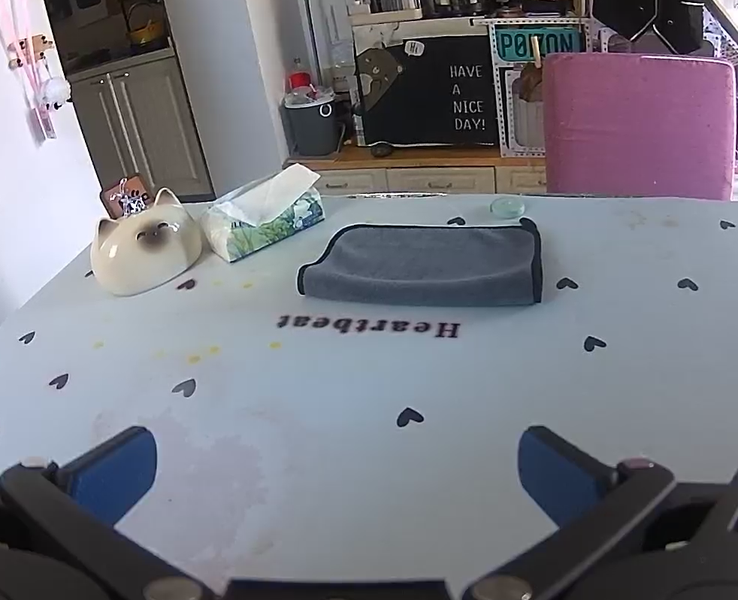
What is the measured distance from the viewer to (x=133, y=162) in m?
2.831

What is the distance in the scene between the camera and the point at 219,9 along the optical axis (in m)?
2.177

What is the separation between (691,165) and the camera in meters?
1.804

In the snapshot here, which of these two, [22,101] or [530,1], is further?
[530,1]

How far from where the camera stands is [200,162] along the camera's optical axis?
2.705m

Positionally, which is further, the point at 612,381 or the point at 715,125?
the point at 715,125

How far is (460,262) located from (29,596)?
2.242ft

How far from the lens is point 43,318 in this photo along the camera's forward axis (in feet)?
2.499

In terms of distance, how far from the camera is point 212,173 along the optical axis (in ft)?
8.922

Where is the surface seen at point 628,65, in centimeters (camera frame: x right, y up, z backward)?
(92.6, 82.1, -170.1)

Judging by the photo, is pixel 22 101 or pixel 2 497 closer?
pixel 2 497

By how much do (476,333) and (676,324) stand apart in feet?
0.758

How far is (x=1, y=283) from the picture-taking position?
3.972ft

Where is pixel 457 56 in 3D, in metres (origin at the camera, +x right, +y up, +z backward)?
(0.371, 0.995, -2.131)

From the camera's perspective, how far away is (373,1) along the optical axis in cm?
213.8

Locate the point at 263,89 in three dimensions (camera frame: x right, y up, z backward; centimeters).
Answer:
(-46.9, 95.0, -236.8)

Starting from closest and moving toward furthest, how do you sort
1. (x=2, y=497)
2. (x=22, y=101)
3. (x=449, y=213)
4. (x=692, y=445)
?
(x=2, y=497), (x=692, y=445), (x=449, y=213), (x=22, y=101)

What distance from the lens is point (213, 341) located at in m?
0.658

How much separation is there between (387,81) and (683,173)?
4.225ft

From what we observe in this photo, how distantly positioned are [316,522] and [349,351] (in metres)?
0.219

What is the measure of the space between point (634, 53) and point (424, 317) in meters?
1.791

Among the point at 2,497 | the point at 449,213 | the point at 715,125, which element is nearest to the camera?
the point at 2,497

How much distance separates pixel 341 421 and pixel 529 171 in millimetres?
1987
